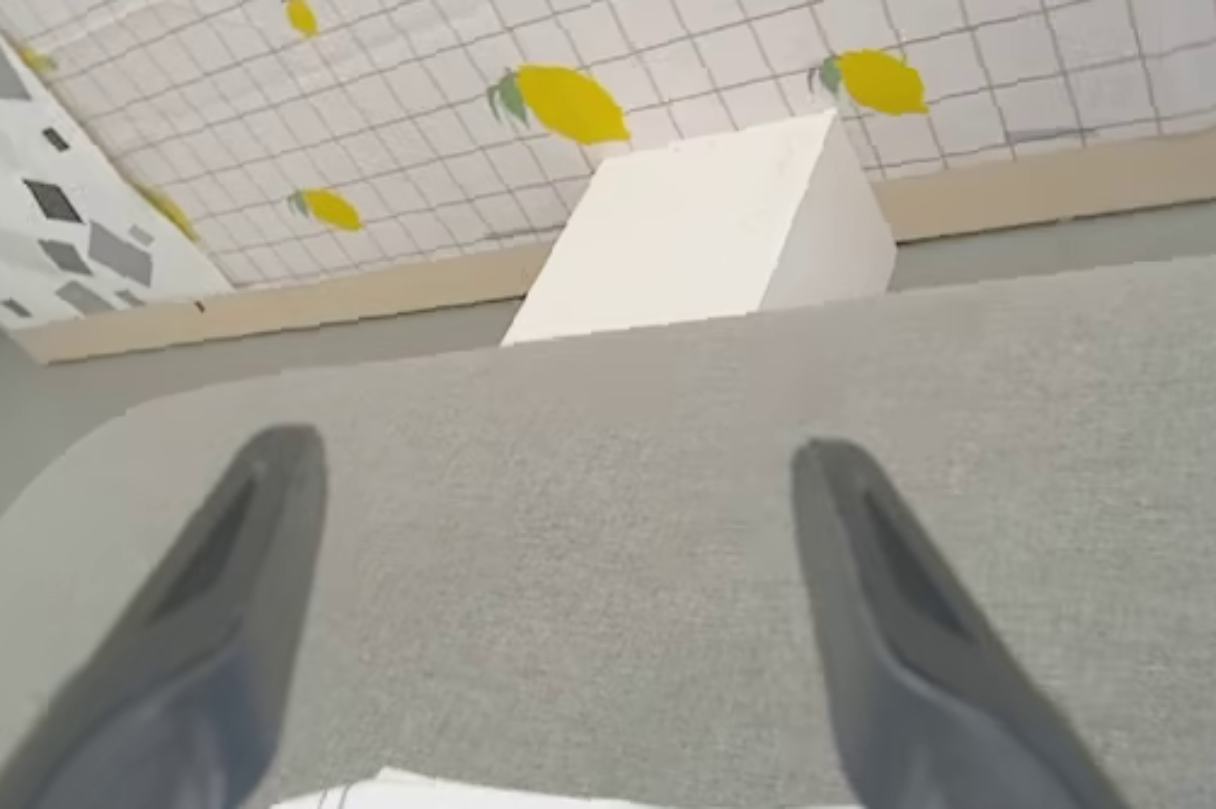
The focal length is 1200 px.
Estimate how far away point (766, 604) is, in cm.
32.6
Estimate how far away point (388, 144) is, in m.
1.129
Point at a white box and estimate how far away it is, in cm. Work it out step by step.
Position in the image: (723, 228)
Edge pixels: (555, 245), (874, 201)
Size in the image = sqrt((874 - 555)**2 + (245 - 201)**2) = 322 px
Actual size ~ 24.8 cm
Depth = focal length * actual size / size in the image = 1200 * 24.8 / 322 = 92.4 cm
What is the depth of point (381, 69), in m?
1.062
